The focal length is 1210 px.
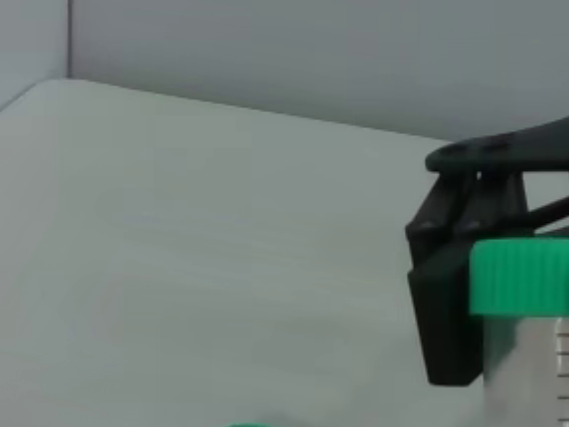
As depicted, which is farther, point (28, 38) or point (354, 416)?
point (28, 38)

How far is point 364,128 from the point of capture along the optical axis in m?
0.807

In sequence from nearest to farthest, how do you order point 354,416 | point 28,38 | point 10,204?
point 354,416
point 10,204
point 28,38

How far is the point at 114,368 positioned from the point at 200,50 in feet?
1.140

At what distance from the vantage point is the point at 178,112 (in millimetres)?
796

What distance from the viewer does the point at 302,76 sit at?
805mm

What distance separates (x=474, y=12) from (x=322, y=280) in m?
0.243

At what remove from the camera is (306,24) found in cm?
79.0

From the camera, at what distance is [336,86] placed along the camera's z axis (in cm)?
80.3

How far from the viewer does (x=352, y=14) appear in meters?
0.782

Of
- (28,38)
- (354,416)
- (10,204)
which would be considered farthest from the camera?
(28,38)

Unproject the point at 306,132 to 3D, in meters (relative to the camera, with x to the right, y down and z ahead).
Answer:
(0.014, -0.052, 0.789)

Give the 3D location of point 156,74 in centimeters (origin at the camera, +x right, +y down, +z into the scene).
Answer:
(-8.6, -9.3, 82.5)

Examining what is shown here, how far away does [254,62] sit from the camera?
2.649 feet

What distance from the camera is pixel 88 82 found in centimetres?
82.7

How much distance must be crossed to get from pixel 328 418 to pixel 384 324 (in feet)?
0.285

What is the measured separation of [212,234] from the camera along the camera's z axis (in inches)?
25.15

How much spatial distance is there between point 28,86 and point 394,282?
298 millimetres

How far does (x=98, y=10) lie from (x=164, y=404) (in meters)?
0.393

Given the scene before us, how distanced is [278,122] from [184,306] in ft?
0.848

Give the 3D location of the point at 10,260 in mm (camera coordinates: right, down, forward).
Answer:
(-132, 23, 585)

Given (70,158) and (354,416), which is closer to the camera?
(354,416)

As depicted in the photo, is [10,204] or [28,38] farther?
[28,38]
